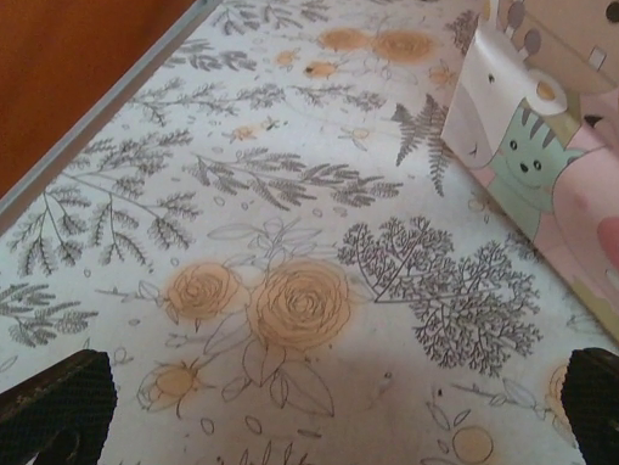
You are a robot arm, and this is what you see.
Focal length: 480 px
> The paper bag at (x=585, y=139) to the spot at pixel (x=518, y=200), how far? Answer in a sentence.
Measured point to point, the paper bag at (x=585, y=139) and the spot at pixel (x=518, y=200) are 4.2 cm apart.
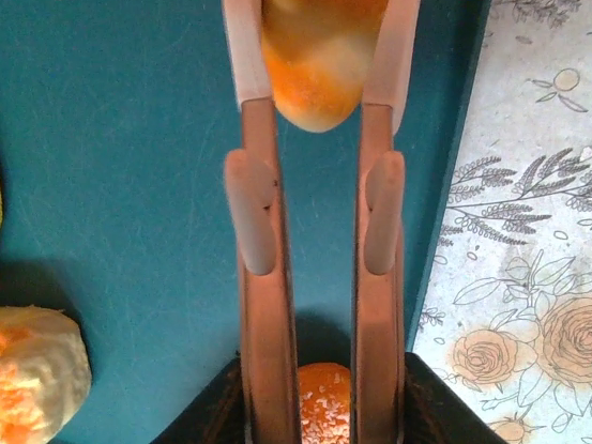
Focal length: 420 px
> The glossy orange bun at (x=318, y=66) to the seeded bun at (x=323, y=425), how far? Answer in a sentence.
Measured point to point, the glossy orange bun at (x=318, y=66) and the seeded bun at (x=323, y=425) are 12.8 cm apart.
